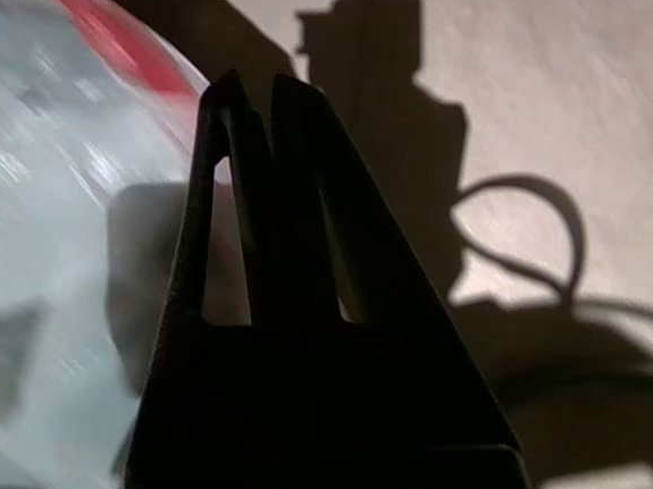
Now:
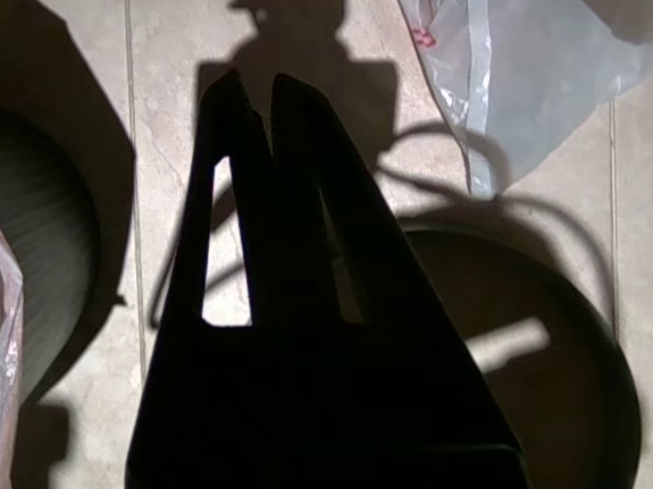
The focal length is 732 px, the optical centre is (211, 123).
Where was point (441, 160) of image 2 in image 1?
out of view
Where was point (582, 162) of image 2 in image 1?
out of view
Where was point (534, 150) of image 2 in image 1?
out of view
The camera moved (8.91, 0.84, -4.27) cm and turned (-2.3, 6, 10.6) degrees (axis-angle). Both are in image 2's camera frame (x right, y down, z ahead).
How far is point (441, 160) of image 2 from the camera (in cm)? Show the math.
Match in image 1: out of view, so can't triangulate
Estimated depth ≈ 46.7 cm
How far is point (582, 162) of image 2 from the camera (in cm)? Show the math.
Match in image 1: out of view, so can't triangulate
Estimated depth ≈ 45.6 cm
